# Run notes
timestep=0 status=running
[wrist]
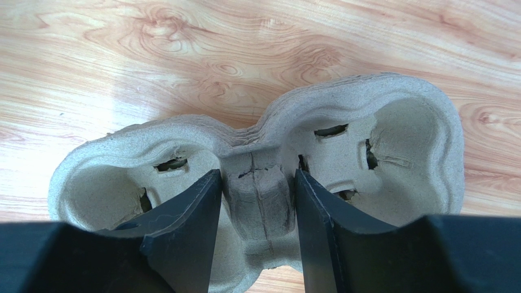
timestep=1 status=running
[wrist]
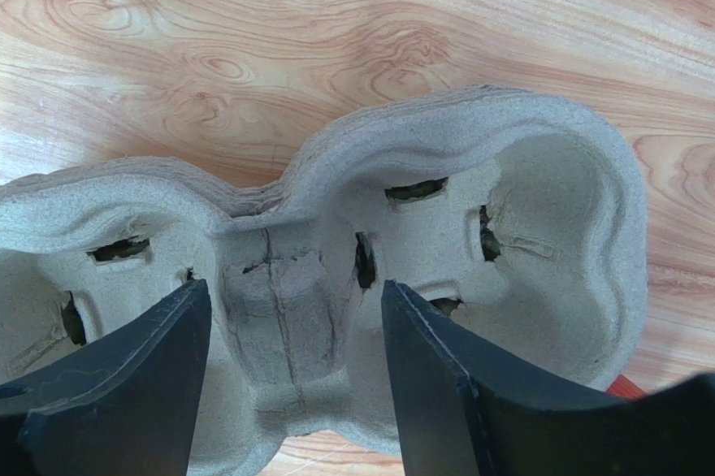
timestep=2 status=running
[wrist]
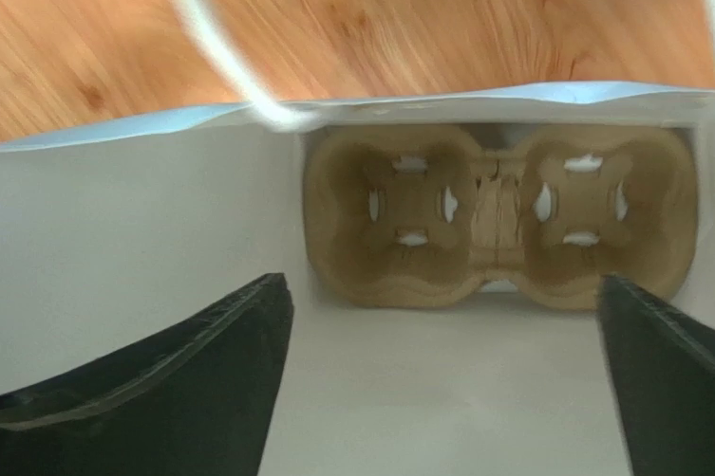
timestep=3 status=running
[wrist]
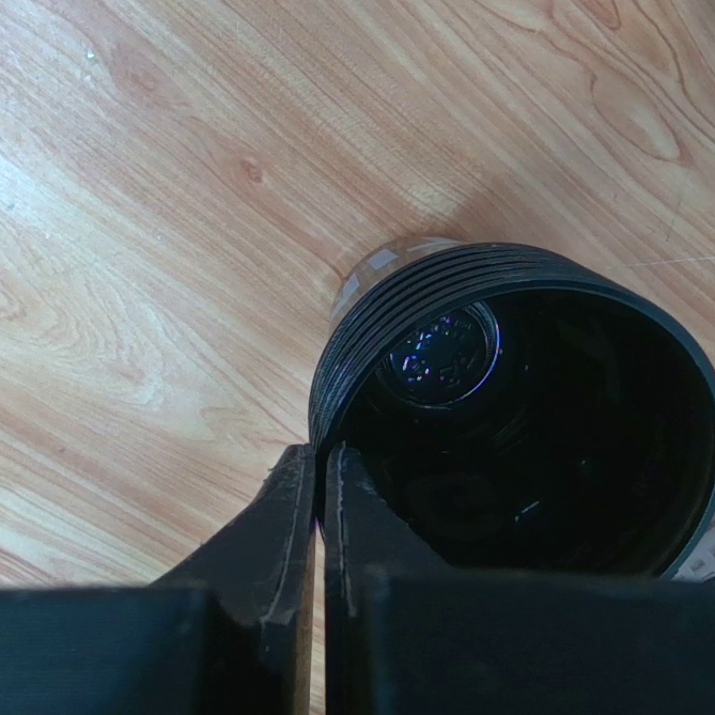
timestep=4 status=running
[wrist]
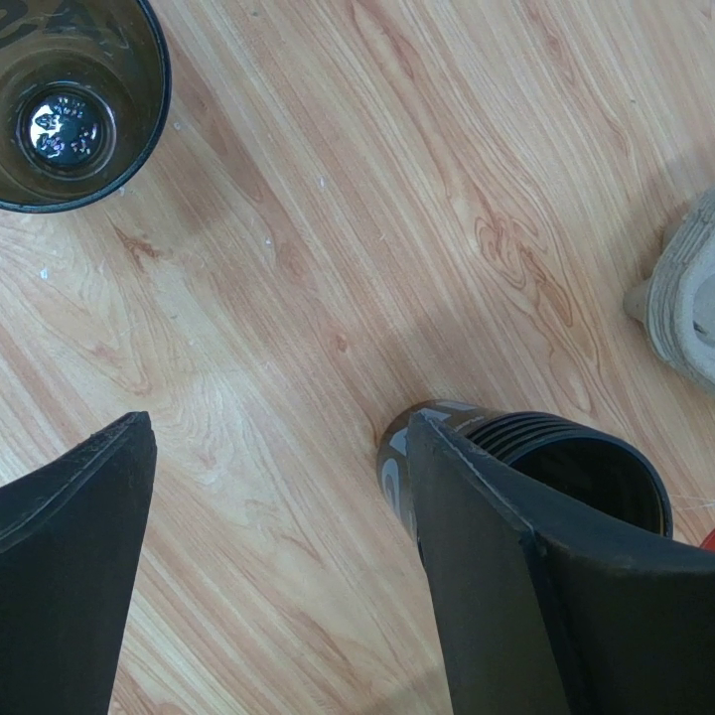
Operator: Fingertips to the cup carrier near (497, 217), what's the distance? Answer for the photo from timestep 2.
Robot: 8.3 inches
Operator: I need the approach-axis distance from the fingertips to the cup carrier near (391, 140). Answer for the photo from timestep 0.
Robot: 1.0 inches
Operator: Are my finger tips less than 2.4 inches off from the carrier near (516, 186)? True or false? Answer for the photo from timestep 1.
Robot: false
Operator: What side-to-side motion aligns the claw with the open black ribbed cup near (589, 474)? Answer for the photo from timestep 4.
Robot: 4.6 inches right
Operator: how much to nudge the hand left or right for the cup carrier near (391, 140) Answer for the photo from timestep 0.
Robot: 3.3 inches right
